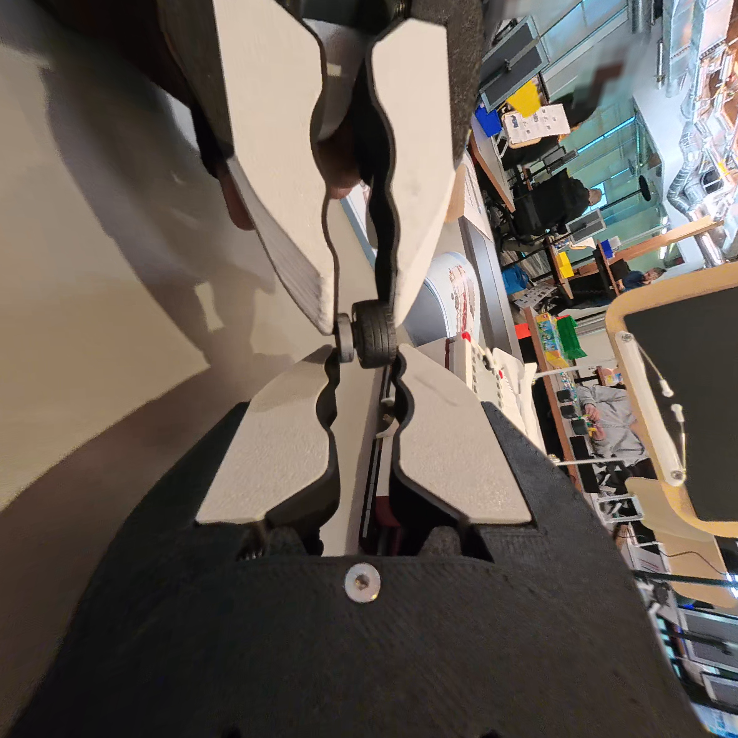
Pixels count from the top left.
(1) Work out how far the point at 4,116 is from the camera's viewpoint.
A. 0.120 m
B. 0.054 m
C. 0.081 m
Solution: A
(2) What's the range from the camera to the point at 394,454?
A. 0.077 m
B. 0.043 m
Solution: A
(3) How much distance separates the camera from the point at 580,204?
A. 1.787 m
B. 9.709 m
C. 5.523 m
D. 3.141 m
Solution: D
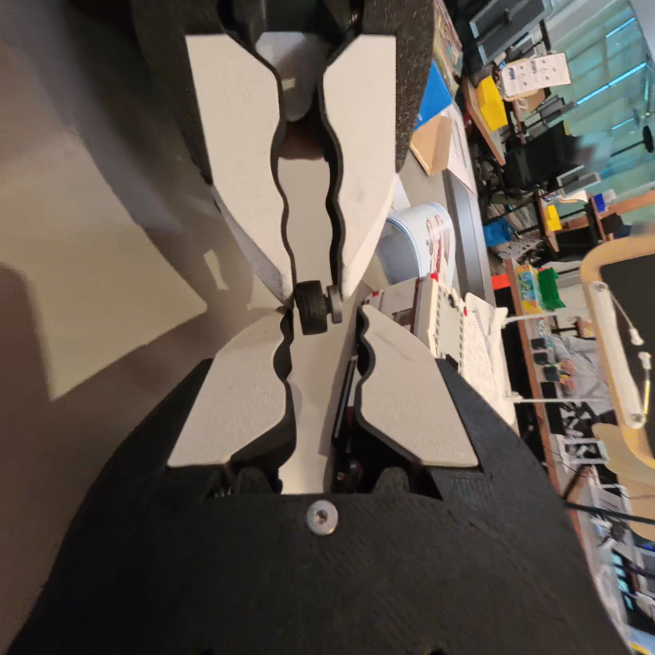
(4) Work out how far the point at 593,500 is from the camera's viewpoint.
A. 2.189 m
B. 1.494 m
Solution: B
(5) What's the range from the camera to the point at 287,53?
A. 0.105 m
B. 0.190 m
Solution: A
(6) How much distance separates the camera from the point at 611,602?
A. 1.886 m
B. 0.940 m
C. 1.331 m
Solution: C
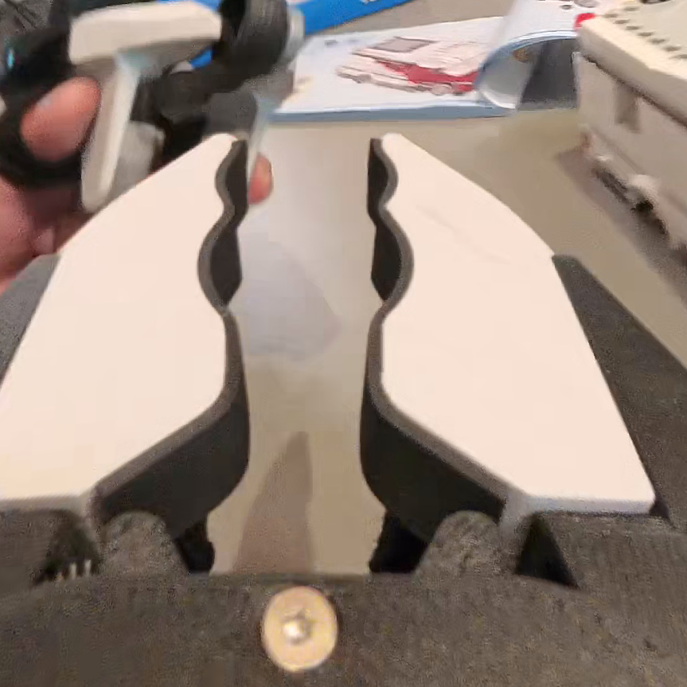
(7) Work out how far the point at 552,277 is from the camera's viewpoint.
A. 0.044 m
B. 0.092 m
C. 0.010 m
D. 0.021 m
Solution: B
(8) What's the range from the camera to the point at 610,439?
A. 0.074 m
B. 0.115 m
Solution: A
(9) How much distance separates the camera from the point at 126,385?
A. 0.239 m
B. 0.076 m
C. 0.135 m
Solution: B
